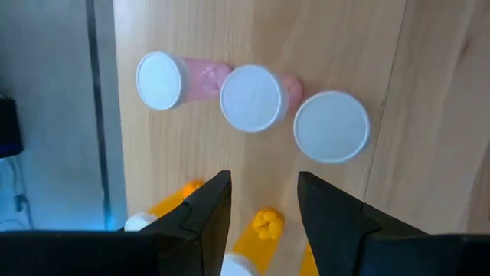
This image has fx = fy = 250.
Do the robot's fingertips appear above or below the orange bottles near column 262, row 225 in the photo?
The robot's fingertips appear above the orange bottles near column 262, row 225 in the photo.
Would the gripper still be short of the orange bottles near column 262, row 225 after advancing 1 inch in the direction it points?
yes
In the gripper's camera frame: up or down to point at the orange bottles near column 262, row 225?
Camera frame says down.
